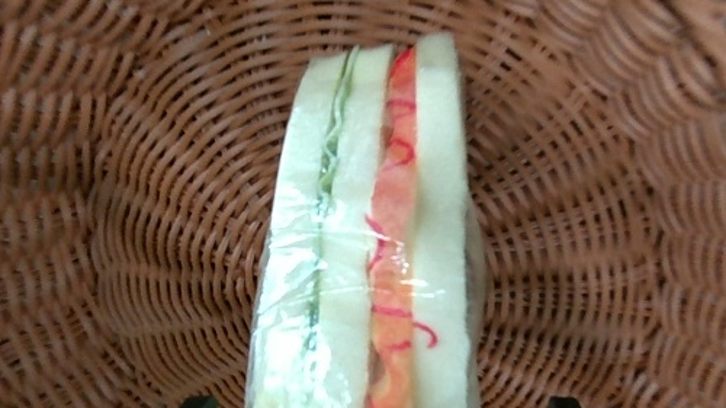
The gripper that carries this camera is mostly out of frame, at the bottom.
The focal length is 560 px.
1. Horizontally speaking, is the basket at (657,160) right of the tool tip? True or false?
True
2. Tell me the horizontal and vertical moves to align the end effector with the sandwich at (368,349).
Left by 0 cm and up by 3 cm
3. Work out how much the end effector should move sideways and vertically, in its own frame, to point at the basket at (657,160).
Right by 8 cm and up by 7 cm
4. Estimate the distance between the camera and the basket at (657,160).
About 18 cm
